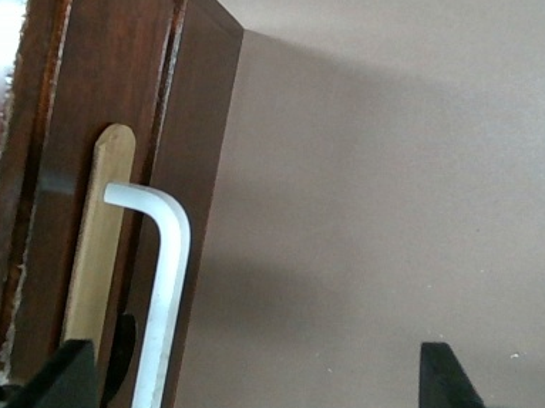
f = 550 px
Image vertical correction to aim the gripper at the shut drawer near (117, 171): Up
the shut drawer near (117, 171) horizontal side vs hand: Left
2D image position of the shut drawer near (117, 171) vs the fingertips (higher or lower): Higher
